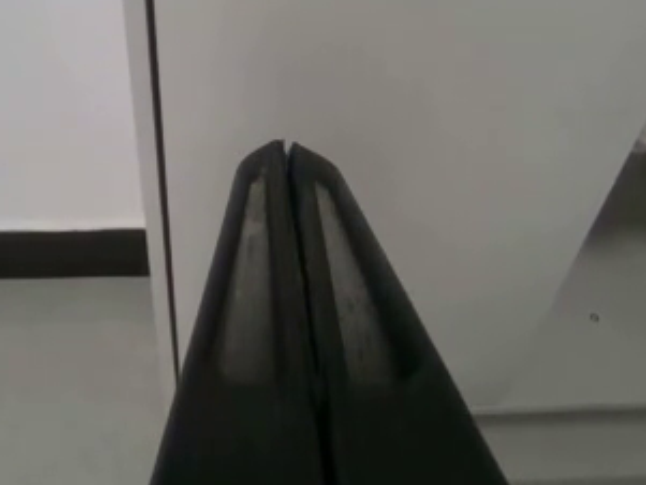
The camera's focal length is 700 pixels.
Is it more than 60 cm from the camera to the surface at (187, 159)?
nope
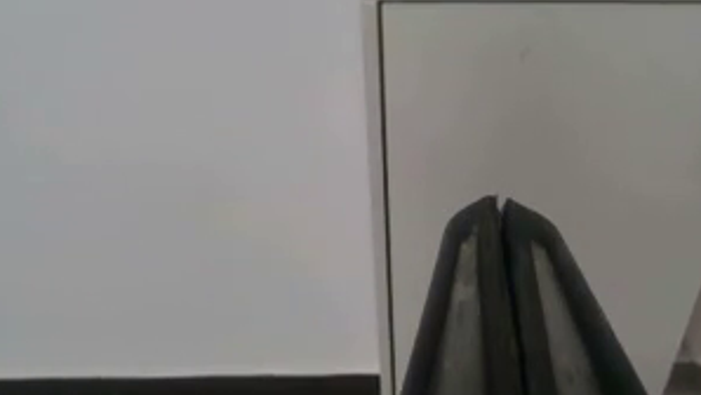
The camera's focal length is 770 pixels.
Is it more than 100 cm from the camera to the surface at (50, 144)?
nope
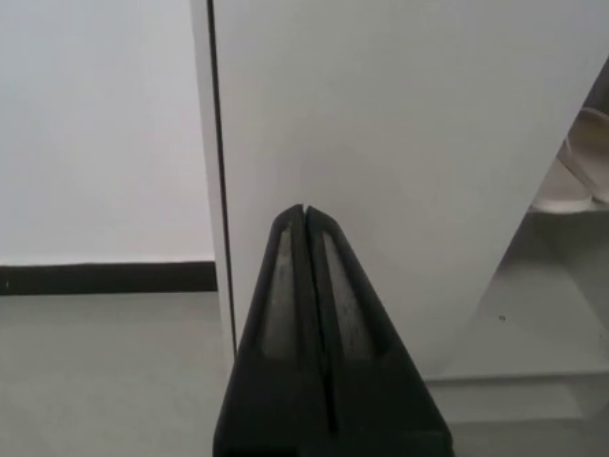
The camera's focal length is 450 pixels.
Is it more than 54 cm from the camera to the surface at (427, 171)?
nope
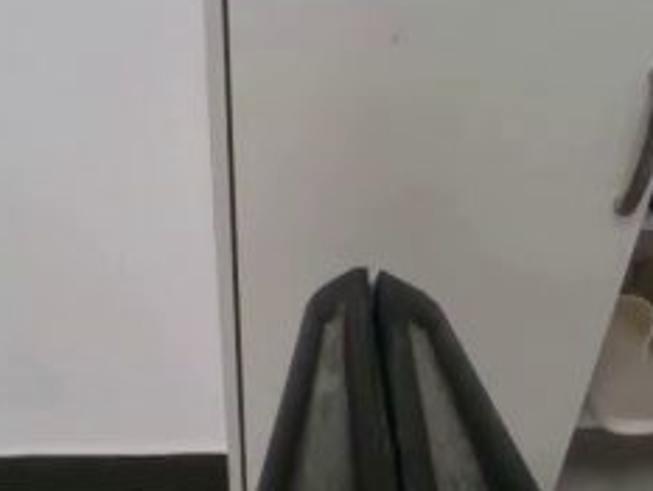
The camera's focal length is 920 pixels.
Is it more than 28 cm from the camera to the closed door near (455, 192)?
yep
